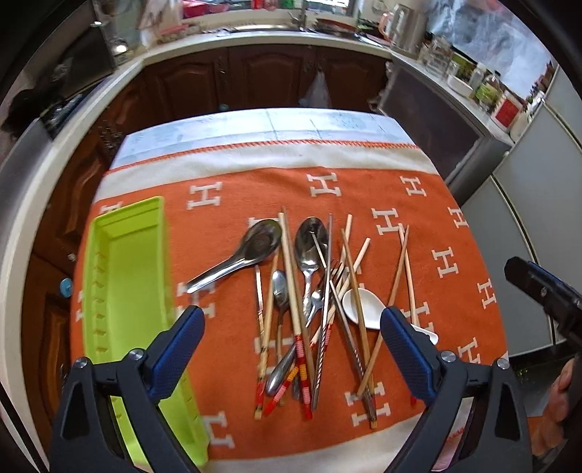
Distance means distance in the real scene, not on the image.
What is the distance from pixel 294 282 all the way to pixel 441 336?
0.21 meters

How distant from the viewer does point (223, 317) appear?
0.23 m

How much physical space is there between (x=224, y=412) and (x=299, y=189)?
29.9 cm

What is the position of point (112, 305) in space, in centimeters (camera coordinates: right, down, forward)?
(-22.5, 7.5, 21.1)

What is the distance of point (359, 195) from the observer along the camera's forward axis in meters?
0.32

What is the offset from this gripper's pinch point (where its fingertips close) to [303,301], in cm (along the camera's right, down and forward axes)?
(1.5, 2.6, 11.0)

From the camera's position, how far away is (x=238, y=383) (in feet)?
0.64

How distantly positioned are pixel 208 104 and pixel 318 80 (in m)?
0.50

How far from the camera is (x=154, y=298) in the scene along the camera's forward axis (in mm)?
225

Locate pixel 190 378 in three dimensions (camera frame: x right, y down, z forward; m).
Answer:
(-0.106, 0.140, 0.192)

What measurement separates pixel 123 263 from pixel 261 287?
0.19 m

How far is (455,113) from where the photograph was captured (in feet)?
1.64

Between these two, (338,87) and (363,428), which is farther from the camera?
(338,87)

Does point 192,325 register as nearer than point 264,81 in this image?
Yes

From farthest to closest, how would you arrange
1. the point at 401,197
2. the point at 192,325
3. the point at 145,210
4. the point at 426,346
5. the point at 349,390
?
the point at 401,197
the point at 145,210
the point at 349,390
the point at 192,325
the point at 426,346

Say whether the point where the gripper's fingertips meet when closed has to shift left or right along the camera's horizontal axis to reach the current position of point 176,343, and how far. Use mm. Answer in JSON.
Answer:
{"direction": "left", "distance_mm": 47}

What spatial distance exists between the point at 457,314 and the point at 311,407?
23.8 cm

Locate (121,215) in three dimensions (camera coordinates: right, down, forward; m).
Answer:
(-0.222, -0.041, 0.233)

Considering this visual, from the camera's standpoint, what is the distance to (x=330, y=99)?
894mm

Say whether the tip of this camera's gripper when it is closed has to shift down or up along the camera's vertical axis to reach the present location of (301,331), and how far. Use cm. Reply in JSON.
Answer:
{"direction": "down", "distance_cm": 5.0}

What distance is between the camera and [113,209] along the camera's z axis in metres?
0.28

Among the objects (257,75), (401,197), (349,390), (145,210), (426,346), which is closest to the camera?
(426,346)

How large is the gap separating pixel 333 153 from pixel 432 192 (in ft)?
0.66

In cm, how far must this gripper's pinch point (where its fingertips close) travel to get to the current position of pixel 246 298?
12.1

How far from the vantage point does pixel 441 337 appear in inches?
8.96

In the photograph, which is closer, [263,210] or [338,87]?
[263,210]

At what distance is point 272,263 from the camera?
0.840ft
